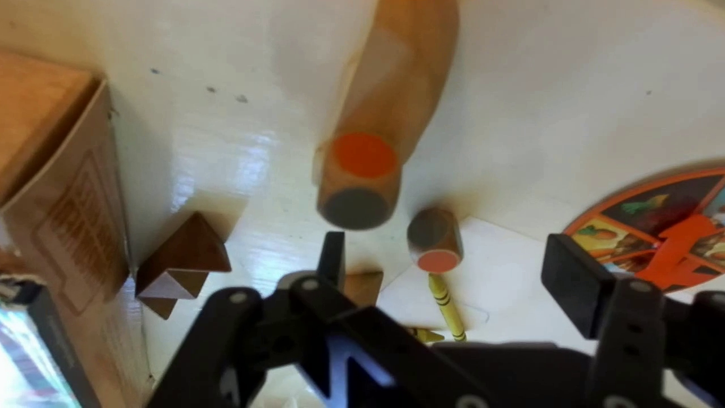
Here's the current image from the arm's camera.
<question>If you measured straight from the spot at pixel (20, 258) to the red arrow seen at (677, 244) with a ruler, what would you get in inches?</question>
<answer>approx. 8.8 inches</answer>
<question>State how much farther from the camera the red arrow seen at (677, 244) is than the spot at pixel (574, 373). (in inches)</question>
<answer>approx. 3.3 inches</answer>
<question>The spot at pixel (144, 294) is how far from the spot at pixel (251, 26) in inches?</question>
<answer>approx. 5.1 inches</answer>
